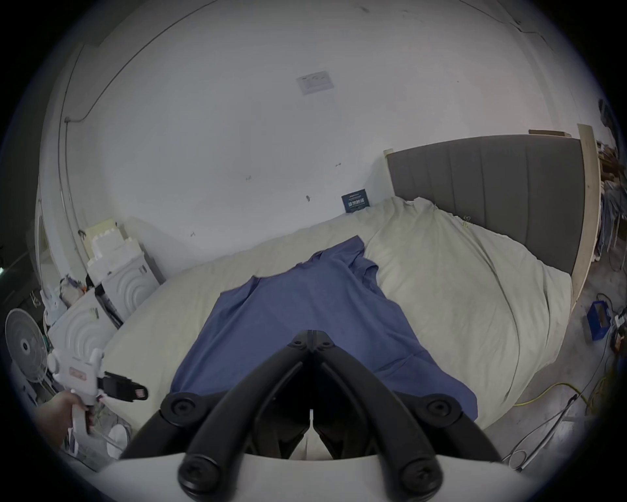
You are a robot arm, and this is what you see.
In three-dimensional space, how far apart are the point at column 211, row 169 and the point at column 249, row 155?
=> The distance is about 30.9 centimeters.
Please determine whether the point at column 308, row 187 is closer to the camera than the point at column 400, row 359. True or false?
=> False.
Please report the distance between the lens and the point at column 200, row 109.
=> The depth is 93.3 centimeters.
